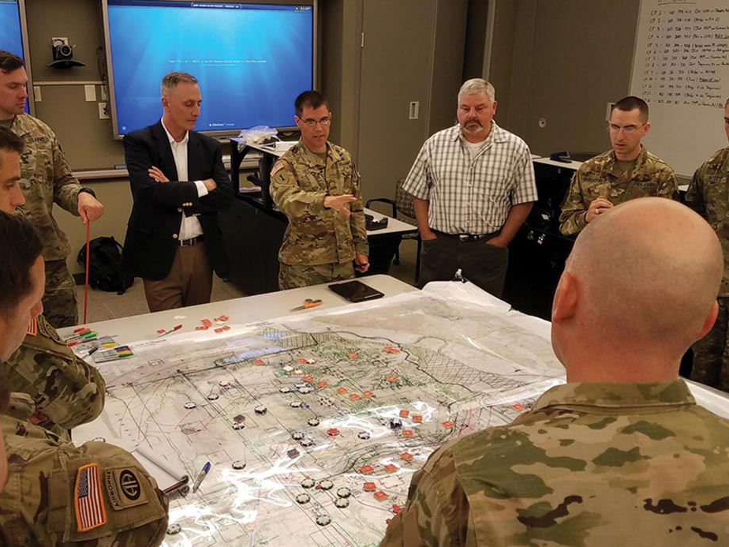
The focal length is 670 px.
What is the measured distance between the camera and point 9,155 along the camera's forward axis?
172 centimetres

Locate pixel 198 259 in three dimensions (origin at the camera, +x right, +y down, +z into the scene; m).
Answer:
(-0.79, -0.07, 3.17)

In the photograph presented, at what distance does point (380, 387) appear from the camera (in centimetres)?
193

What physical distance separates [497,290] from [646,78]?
2.37 meters

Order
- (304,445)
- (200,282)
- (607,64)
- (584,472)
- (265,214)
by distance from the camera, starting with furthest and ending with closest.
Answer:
(607,64) > (265,214) > (200,282) > (304,445) > (584,472)

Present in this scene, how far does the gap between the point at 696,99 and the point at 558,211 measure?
1462 mm

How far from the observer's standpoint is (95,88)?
4.72 metres

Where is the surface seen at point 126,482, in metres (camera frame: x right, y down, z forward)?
(-0.37, 0.32, 1.03)

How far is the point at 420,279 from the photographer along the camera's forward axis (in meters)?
3.55

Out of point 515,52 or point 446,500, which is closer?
point 446,500

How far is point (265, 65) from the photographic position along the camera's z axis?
207 inches

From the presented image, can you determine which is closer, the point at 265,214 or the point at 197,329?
the point at 197,329

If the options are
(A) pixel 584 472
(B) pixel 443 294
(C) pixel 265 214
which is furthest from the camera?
(C) pixel 265 214

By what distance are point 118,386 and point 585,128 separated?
4.44 m

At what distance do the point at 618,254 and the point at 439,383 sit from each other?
1.08 m

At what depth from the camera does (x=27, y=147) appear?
2677mm

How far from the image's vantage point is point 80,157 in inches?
189

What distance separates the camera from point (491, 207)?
3268 mm

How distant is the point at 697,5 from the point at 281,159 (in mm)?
3113

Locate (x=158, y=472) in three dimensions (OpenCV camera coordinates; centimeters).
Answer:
(-46, 45, 150)

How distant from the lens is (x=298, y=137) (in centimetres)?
550

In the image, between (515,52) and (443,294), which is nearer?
(443,294)

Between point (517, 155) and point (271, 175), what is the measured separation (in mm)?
1174
